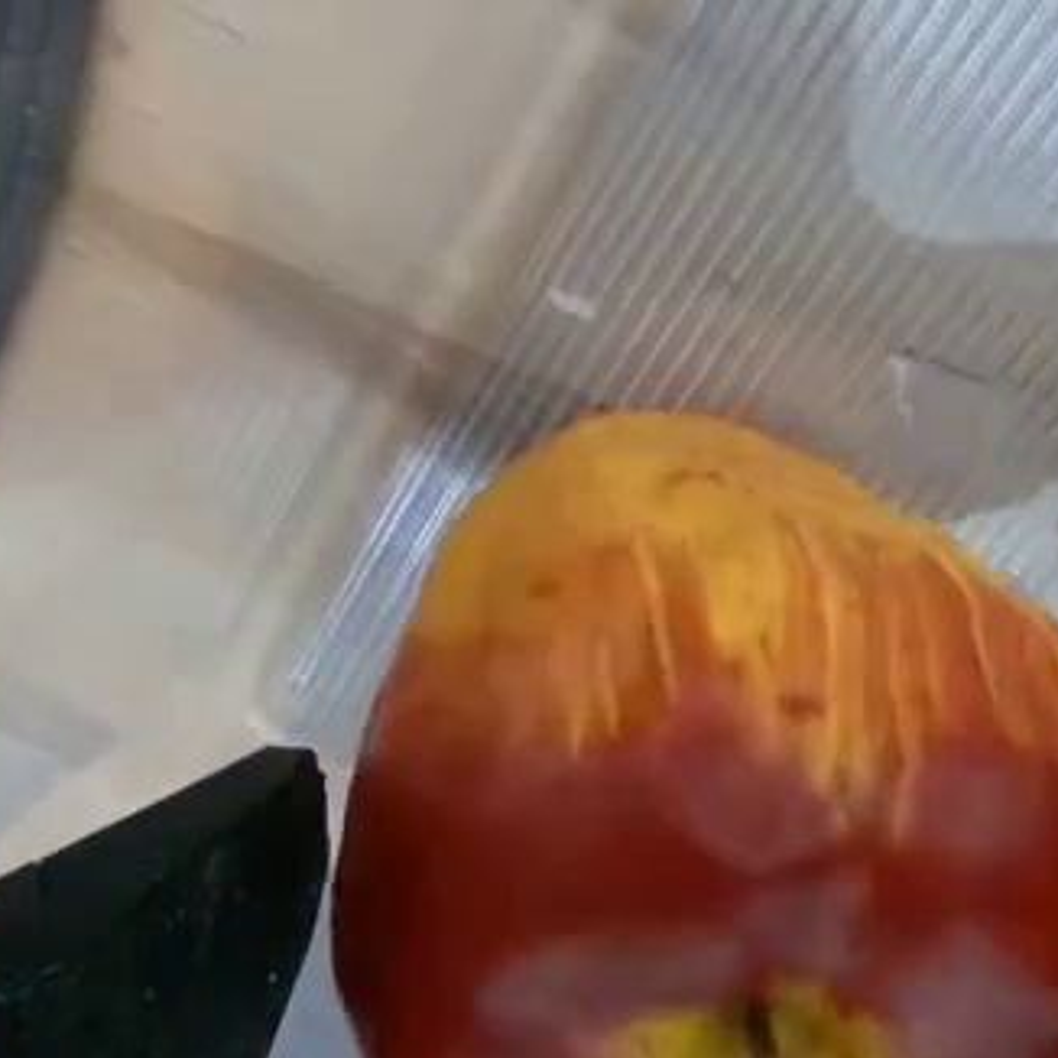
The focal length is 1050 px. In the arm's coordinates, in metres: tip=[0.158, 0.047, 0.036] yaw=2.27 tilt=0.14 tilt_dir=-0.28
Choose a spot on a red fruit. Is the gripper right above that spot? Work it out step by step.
Red fruit: at (725, 748)
Going straight down, the gripper lands at: (720, 767)
Error right in the image ≈ 0.000 m
Error up in the image ≈ 0.021 m
Image right, in the arm's axes = (cos(yaw), sin(yaw)) = (cos(2.27), sin(2.27)) = (-0.644, 0.765)
Image up, in the arm's axes = (-sin(yaw), cos(yaw)) = (-0.765, -0.644)
Move = error right * image right + error up * image up = 0.000 * (-0.644, 0.765) + 0.021 * (-0.765, -0.644) = (-0.016, -0.014) m
New position = tip + move = (0.158, 0.047) + (-0.016, -0.014) = (0.142, 0.033) m
Distance to move = sqrt((-0.016)^2 + (-0.014)^2) = 0.021 m
Lined up (within 0.02 m)? 0.021 >= 0.02, so no
